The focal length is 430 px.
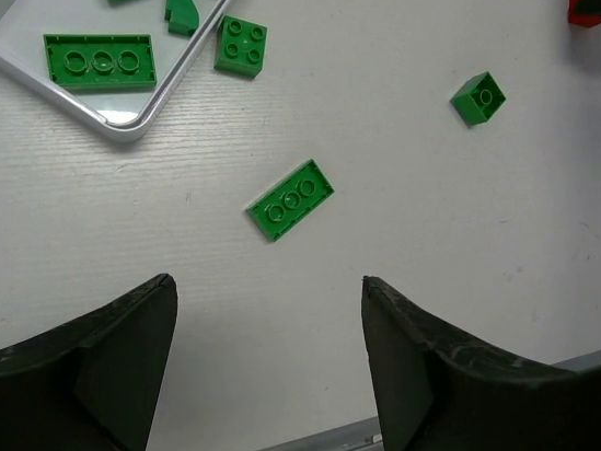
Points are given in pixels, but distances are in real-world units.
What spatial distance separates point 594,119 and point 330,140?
12.49 inches

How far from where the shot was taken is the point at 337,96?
1.159ft

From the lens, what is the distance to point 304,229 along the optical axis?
344 mm

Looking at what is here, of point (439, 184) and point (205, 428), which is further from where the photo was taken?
point (439, 184)

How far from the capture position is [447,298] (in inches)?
15.75

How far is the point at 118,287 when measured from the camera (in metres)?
0.292

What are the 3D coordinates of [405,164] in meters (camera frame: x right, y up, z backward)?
(0.091, 0.053, -0.379)

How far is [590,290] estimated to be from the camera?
0.474 metres

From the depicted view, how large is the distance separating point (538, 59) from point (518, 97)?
0.048m

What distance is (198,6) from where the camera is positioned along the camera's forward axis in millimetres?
303

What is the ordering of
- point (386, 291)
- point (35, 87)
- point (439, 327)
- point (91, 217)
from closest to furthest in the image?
point (439, 327), point (386, 291), point (35, 87), point (91, 217)

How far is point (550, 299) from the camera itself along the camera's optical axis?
1.479ft

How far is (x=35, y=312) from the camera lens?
272 millimetres

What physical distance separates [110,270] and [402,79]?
28.3 cm

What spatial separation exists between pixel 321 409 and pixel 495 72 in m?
0.348

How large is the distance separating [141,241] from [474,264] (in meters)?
0.300

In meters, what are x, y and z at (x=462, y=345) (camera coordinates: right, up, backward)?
(0.032, -0.024, -0.086)

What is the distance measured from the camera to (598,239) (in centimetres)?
47.7

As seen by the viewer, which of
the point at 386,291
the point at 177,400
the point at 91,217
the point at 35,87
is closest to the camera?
the point at 386,291

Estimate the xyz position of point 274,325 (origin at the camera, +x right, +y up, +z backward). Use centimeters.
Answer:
(-2.1, -7.9, -33.6)

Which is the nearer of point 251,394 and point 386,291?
point 386,291

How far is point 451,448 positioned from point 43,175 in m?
0.288

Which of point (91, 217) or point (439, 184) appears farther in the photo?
point (439, 184)
